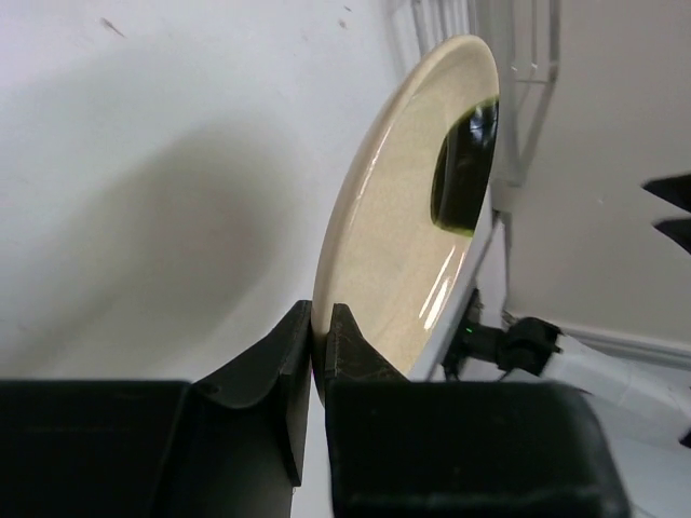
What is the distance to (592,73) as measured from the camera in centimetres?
68.5

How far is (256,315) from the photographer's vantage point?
0.300 metres

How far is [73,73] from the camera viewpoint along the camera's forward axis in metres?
0.184

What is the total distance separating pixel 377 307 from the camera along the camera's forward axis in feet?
0.638

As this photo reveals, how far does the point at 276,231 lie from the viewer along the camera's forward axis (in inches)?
12.13

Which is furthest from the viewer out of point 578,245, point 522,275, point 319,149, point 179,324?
point 522,275

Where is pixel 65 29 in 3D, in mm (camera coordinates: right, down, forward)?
(-116, -100, 179)

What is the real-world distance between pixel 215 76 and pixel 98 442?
10.00 inches

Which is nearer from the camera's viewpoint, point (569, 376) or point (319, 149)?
point (319, 149)

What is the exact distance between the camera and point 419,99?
16.0 centimetres

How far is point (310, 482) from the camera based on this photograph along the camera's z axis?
384 mm

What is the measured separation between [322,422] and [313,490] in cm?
40.0

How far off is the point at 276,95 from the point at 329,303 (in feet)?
0.711

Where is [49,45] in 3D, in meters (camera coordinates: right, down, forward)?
(-0.120, -0.091, 0.175)

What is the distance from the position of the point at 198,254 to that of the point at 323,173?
0.456 ft

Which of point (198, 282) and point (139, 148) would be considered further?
point (198, 282)

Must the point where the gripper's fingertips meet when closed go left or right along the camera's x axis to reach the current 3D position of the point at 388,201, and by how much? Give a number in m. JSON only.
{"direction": "right", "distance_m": 0.026}

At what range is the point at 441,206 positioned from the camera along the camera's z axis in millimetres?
212

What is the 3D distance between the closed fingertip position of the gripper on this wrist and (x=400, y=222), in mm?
61

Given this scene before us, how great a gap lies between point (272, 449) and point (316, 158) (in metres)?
0.293

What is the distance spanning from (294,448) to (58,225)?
0.513ft

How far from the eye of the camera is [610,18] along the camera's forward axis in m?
0.629

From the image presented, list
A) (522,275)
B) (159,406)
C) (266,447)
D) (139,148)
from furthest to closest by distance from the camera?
(522,275), (139,148), (266,447), (159,406)

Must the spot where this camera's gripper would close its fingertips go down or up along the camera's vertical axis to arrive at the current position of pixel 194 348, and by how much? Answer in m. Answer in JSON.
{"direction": "down", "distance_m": 0.035}

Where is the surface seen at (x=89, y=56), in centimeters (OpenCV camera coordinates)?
(-11.1, -9.3, 18.8)

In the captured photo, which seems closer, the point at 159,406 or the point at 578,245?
the point at 159,406

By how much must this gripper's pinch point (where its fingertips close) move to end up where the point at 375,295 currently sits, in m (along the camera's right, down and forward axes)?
(0.022, -0.002, 0.040)
